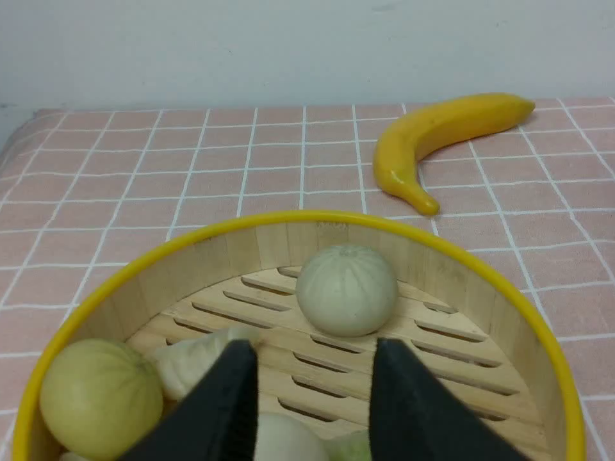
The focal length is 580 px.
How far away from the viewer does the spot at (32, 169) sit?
Looks like 49.5 centimetres.
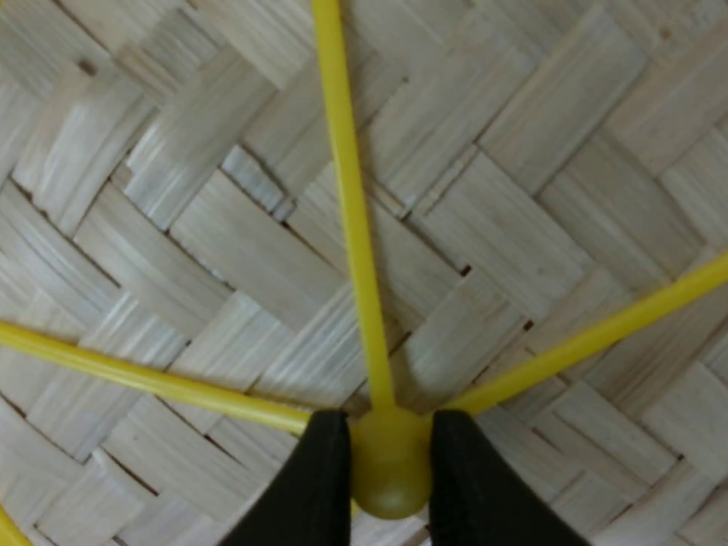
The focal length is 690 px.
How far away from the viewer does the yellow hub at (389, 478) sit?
Looks like 11.1 centimetres.
